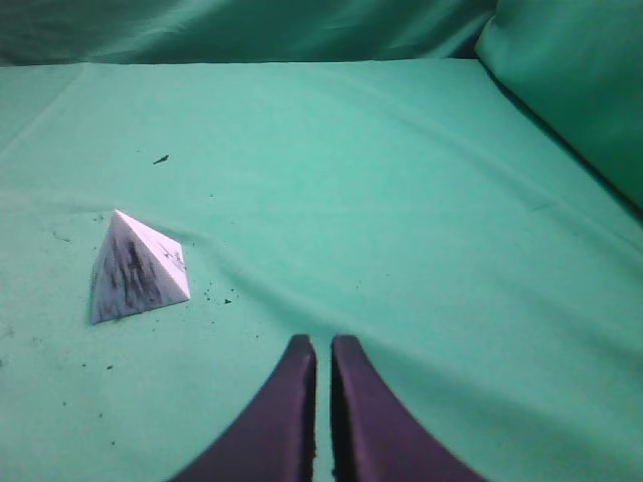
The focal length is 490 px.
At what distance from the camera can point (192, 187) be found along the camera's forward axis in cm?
40.6

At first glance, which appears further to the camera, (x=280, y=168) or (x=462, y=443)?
(x=280, y=168)

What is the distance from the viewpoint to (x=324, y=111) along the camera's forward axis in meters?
0.500

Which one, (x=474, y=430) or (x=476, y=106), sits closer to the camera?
(x=474, y=430)

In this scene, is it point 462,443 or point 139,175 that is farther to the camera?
point 139,175

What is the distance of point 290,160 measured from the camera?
0.430 m

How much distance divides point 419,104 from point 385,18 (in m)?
0.144

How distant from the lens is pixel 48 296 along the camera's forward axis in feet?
1.026

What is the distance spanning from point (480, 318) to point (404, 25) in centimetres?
41.1

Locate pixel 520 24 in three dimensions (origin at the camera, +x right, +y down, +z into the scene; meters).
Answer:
(0.188, -0.190, 0.475)

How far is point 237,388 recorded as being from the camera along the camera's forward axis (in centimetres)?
25.7

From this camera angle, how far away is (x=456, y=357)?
265 mm

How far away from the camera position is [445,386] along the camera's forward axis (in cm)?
25.2

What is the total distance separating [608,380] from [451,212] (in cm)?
15.0

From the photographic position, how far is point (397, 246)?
13.23 inches

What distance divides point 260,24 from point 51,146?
0.274m

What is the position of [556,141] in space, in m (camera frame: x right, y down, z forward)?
(0.199, -0.070, 0.426)
